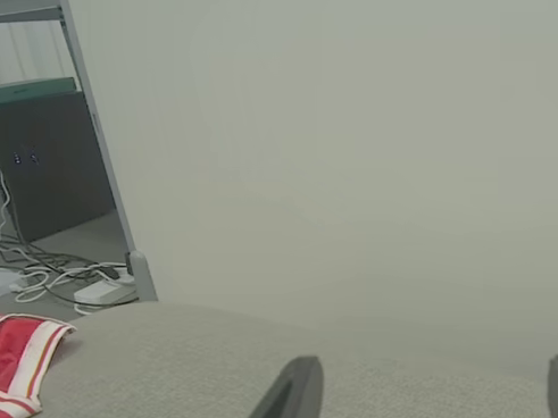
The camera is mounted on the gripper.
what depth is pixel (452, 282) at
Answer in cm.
76.5
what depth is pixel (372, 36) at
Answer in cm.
75.6
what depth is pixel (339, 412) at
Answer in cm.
39.4
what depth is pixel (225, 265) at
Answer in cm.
109.5
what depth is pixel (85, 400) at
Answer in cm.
47.4
